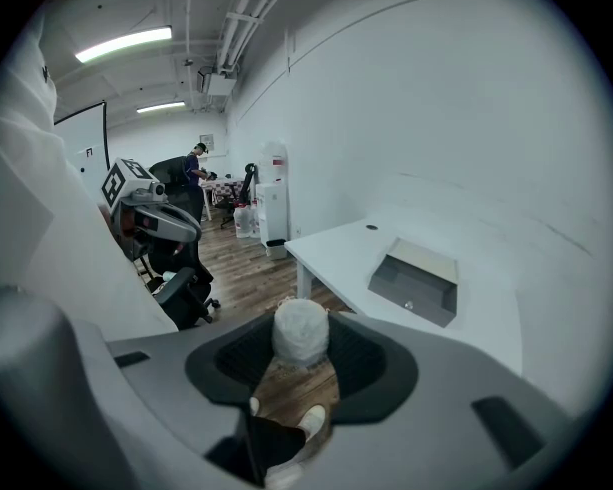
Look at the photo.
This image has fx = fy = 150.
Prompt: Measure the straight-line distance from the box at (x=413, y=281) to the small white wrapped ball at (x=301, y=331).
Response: around 0.47 metres

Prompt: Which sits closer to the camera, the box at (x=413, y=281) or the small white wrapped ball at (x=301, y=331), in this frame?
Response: the small white wrapped ball

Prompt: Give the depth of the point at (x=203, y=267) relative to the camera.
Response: around 0.77 metres

